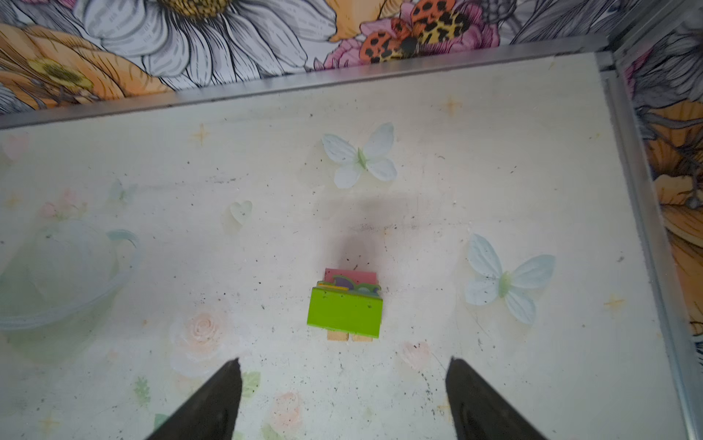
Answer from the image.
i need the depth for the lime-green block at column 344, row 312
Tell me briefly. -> About 20.4 cm from the camera.
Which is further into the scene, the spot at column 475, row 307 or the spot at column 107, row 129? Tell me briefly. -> Probably the spot at column 107, row 129.
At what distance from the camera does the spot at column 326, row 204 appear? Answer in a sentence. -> It's 34.6 cm away.
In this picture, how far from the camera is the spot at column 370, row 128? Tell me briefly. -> Roughly 35.8 cm.
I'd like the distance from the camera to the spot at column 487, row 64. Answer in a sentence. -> The depth is 35.9 cm.
